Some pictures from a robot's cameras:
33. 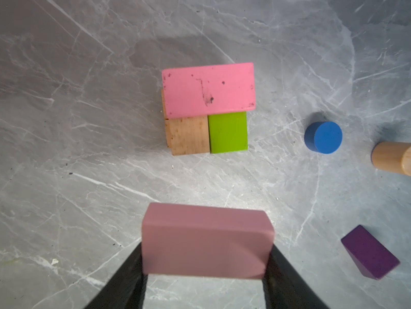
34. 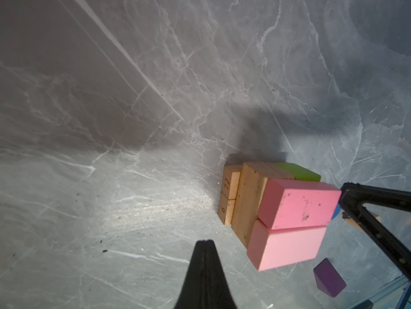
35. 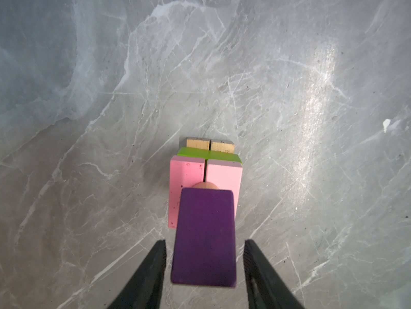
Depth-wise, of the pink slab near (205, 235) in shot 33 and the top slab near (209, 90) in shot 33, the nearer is the pink slab.
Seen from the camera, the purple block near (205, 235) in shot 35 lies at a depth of 9 centimeters.
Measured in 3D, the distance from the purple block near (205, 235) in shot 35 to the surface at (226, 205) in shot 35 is 2 centimeters.
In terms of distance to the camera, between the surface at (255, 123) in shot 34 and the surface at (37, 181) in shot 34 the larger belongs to the surface at (255, 123) in shot 34.
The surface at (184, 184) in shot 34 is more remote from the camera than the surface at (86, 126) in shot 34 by 4 centimeters.
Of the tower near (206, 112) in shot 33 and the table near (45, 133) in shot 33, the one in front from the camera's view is the tower.
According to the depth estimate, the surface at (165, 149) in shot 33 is 17 centimeters from the camera.
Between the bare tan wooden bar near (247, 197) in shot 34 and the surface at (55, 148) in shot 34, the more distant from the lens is the bare tan wooden bar near (247, 197) in shot 34.
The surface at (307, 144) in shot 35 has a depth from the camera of 20 centimeters.
